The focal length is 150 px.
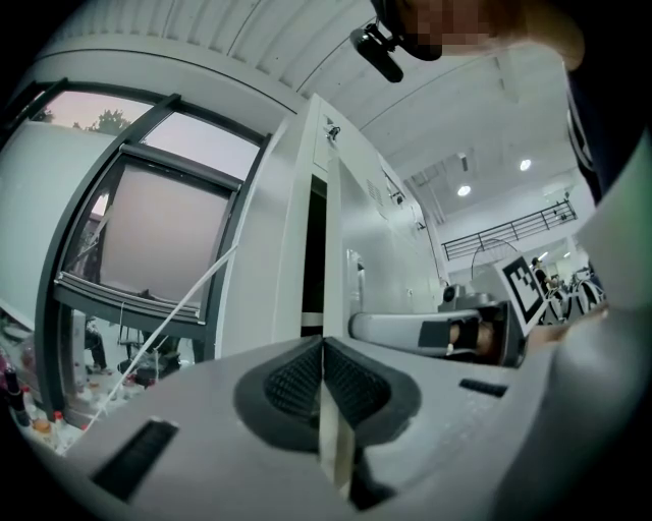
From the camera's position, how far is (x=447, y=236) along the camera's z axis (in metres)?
5.040

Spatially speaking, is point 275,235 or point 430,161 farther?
point 430,161

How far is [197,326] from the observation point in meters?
0.527

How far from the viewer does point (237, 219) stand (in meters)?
0.784

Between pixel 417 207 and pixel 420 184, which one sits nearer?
pixel 417 207

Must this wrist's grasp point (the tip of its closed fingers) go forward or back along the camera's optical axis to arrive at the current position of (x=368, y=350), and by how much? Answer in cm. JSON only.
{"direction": "back", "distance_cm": 2.8}

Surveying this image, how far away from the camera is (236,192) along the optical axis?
2.727 feet

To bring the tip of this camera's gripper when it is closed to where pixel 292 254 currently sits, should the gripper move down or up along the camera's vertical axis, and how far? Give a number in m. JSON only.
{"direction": "up", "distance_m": 0.059}

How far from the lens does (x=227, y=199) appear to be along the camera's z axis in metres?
0.852

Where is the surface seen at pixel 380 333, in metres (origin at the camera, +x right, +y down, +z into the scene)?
(0.041, 0.054, 0.103)

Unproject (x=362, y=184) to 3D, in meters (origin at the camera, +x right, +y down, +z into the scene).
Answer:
(0.092, -0.184, 0.347)

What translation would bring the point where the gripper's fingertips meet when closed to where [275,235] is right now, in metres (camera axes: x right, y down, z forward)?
(-0.069, -0.084, 0.076)

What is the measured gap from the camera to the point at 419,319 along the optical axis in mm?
95

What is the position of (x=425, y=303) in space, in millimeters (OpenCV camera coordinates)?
(332, 145, 445)

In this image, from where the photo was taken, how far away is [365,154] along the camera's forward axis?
1.472 feet

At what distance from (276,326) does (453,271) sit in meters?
6.726

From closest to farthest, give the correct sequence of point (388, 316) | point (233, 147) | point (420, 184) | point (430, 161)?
point (388, 316) → point (233, 147) → point (430, 161) → point (420, 184)

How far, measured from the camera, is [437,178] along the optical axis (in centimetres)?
383.6

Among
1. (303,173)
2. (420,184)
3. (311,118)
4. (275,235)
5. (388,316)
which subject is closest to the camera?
(388,316)

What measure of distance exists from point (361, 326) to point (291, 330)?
0.225 ft

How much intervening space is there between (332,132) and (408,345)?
1.334ft

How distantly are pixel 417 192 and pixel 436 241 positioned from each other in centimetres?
196.1

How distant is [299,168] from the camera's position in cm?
21.2

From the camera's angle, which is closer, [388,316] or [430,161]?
[388,316]

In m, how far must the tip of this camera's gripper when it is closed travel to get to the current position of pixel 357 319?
0.021

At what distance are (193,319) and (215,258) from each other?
0.307 metres

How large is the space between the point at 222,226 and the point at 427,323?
36.69 inches
